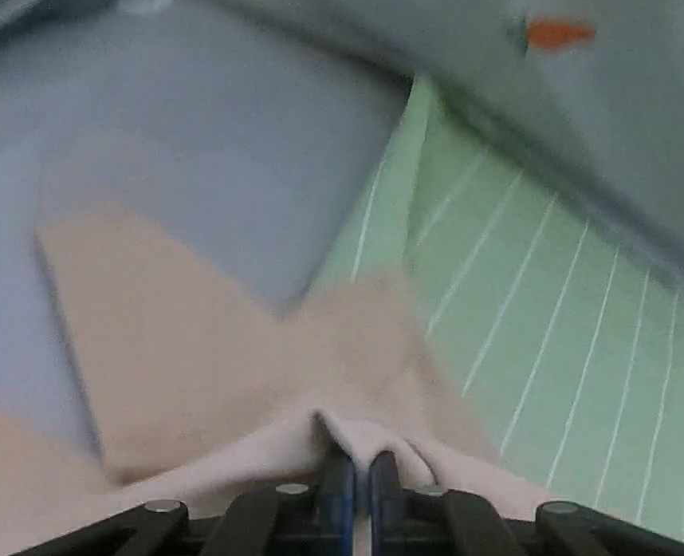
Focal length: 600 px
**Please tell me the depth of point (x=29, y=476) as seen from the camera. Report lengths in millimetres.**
Roughly 224mm

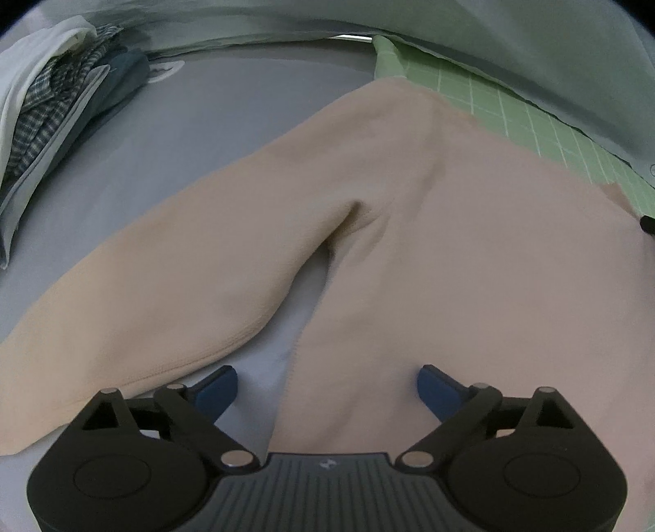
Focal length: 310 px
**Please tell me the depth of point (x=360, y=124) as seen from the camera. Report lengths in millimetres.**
Roughly 194mm

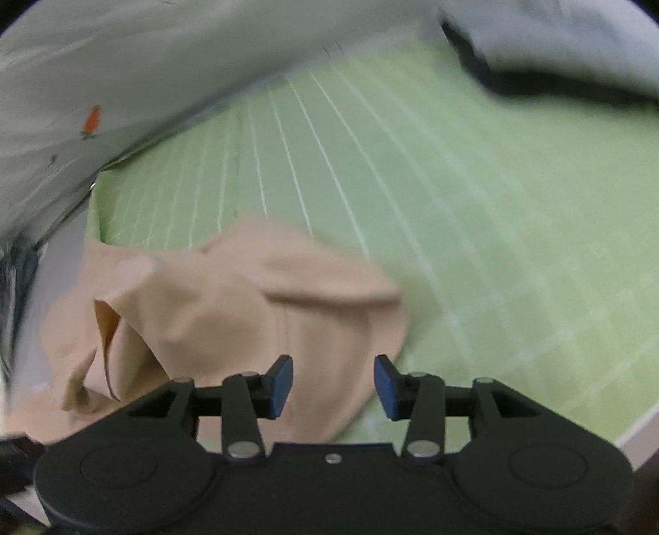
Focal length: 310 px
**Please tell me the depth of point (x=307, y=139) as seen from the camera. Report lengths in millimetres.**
Roughly 322mm

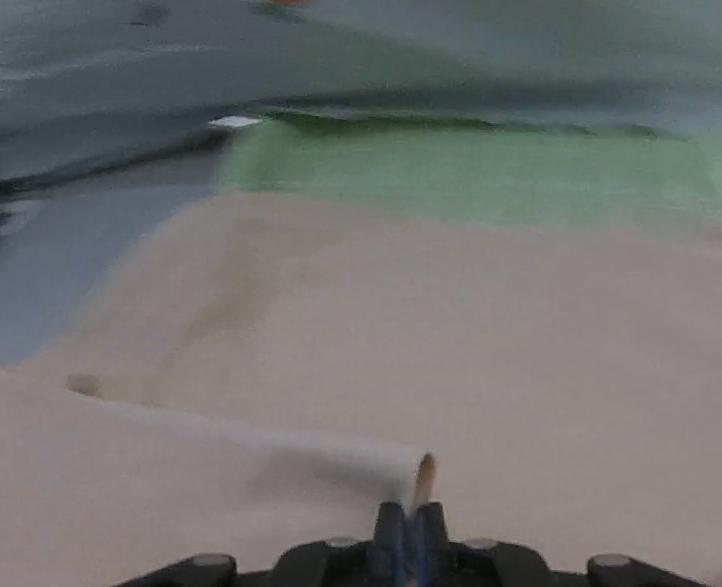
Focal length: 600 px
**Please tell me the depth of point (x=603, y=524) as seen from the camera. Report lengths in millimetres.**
Roughly 200mm

